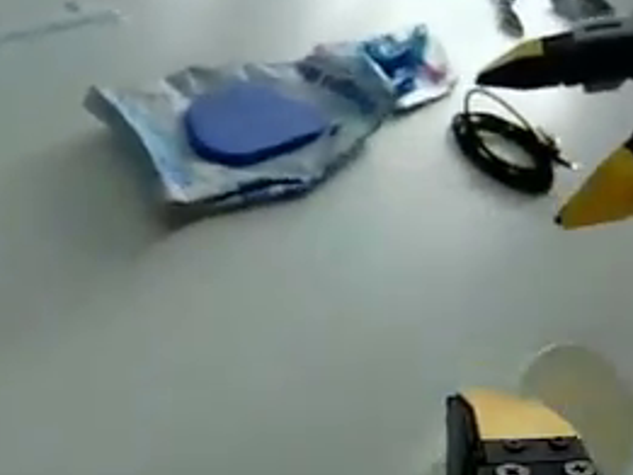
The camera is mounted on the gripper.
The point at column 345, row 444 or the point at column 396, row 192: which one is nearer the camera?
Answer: the point at column 345, row 444
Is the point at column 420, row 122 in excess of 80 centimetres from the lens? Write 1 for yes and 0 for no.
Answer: 0
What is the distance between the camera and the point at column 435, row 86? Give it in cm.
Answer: 49.5 centimetres
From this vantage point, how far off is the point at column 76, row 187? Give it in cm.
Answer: 27.1 centimetres
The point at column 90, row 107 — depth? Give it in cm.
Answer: 28.8 centimetres
